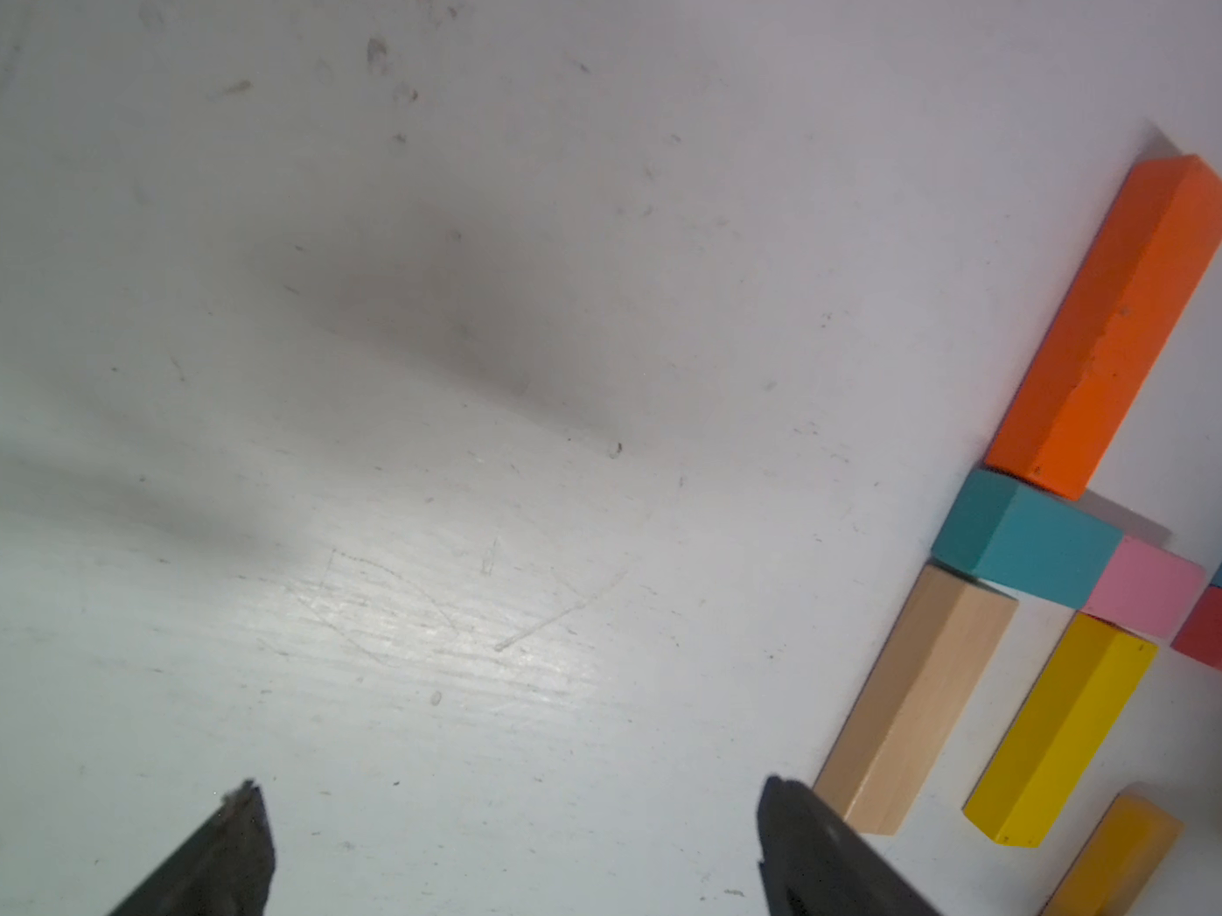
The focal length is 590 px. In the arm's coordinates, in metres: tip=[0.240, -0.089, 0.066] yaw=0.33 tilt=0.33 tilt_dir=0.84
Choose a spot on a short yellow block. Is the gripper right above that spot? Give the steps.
Short yellow block: pixel (1097, 667)
Spot straight below the gripper: (463, 622)
Error right in the image ≈ 0.230 m
Error up in the image ≈ -0.049 m
Image right, in the arm's axes = (cos(yaw), sin(yaw)) = (cos(0.33), sin(0.33)) = (0.946, 0.324)
Image up, in the arm's axes = (-sin(yaw), cos(yaw)) = (-0.324, 0.946)
Move = error right × image right + error up × image up = 0.230 × (0.946, 0.324) + (-0.049) × (-0.324, 0.946) = (0.233, 0.028) m
Target = tip + move = (0.240, -0.089) + (0.233, 0.028) = (0.473, -0.061) m
Length of the move = √(0.233² + 0.028²) = 0.235 m
Lined up (within 0.02 m)? 0.235 ≥ 0.02, so no
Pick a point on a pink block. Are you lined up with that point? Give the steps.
Pink block: pixel (1149, 583)
Spot straight below the gripper: (463, 622)
Error right in the image ≈ 0.240 m
Error up in the image ≈ -0.018 m (as if seen from straight overhead; perspective puts the point's pixel above the landing spot)
Image right, in the arm's axes = (cos(yaw), sin(yaw)) = (cos(0.33), sin(0.33)) = (0.946, 0.324)
Image up, in the arm's axes = (-sin(yaw), cos(yaw)) = (-0.324, 0.946)
Move = error right × image right + error up × image up = 0.240 × (0.946, 0.324) + (-0.018) × (-0.324, 0.946) = (0.233, 0.061) m
Target = tip + move = (0.240, -0.089) + (0.233, 0.061) = (0.473, -0.028) m
Length of the move = √(0.233² + 0.061²) = 0.241 m
Lined up (within 0.02 m)? 0.241 ≥ 0.02, so no
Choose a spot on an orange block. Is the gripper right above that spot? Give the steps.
Orange block: pixel (1173, 212)
Spot straight below the gripper: (463, 622)
Error right in the image ≈ 0.193 m
Error up in the image ≈ 0.094 m
Image right, in the arm's axes = (cos(yaw), sin(yaw)) = (cos(0.33), sin(0.33)) = (0.946, 0.324)
Image up, in the arm's axes = (-sin(yaw), cos(yaw)) = (-0.324, 0.946)
Move = error right × image right + error up × image up = 0.193 × (0.946, 0.324) + 0.094 × (-0.324, 0.946) = (0.152, 0.151) m
Target = tip + move = (0.240, -0.089) + (0.152, 0.151) = (0.392, 0.062) m
Length of the move = √(0.152² + 0.151²) = 0.214 m
Lined up (within 0.02 m)? 0.214 ≥ 0.02, so no
